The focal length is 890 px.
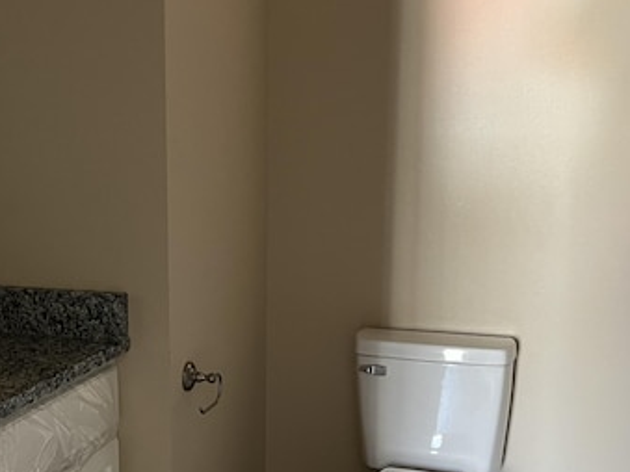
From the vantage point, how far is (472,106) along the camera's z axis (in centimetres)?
248

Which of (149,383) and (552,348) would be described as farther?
(552,348)

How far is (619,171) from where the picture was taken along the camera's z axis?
2.41 metres

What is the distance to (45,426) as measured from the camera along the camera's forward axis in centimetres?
157

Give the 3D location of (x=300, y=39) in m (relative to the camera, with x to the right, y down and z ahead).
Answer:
(-0.05, -0.55, 2.57)

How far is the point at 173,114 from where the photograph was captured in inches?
73.1

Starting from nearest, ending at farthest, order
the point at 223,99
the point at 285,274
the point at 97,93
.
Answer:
the point at 97,93 → the point at 223,99 → the point at 285,274

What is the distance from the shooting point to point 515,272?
2.49 m

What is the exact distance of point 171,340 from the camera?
186cm

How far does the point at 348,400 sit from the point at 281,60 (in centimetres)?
101

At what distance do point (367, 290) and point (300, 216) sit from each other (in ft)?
0.95

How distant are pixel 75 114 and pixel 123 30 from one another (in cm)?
20

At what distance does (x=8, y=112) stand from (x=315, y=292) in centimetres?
108

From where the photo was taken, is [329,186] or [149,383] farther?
[329,186]

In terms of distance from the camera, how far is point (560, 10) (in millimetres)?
2418

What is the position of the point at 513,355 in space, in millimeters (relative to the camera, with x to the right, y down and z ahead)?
(523, 320, 2408)

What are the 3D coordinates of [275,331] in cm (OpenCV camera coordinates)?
(-12, 29, 266)

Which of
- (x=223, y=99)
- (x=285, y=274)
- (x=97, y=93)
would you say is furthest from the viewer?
(x=285, y=274)

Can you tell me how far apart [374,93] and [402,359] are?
740 millimetres

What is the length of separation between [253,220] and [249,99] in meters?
0.33

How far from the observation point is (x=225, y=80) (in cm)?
222

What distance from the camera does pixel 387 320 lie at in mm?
2576
